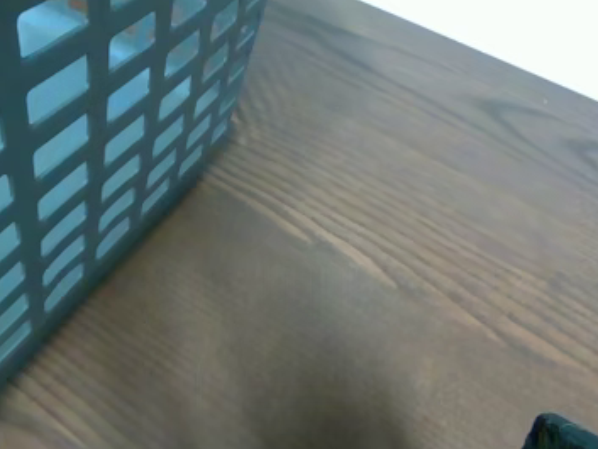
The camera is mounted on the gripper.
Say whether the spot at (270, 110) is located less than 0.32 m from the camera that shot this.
nope
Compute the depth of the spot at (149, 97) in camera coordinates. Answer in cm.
21.7 cm
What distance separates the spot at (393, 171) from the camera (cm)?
42.4 cm
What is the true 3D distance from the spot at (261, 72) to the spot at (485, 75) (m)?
0.225 m
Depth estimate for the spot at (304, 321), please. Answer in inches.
12.6 in
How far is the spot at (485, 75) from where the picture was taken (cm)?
55.0 cm
